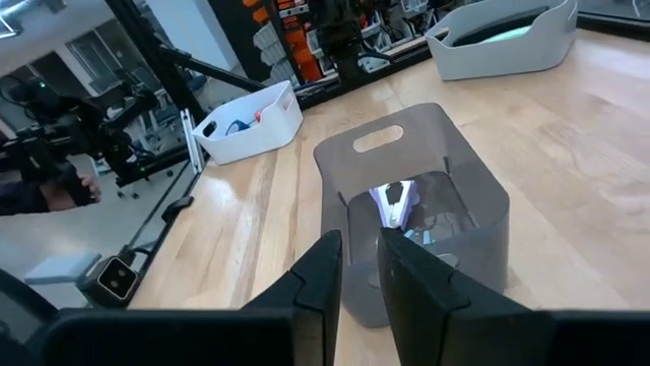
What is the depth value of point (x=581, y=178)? around 11.4 in
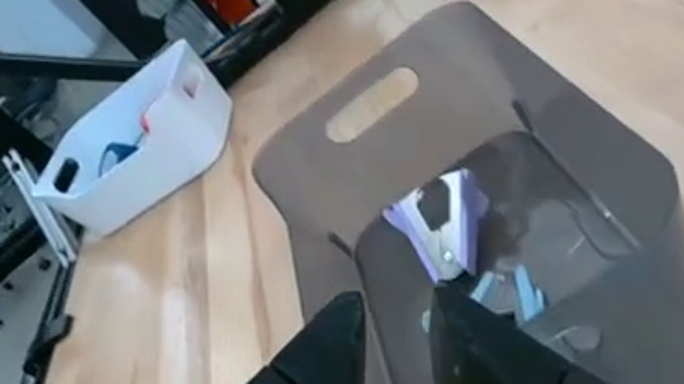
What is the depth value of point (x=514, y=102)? around 12.5 in
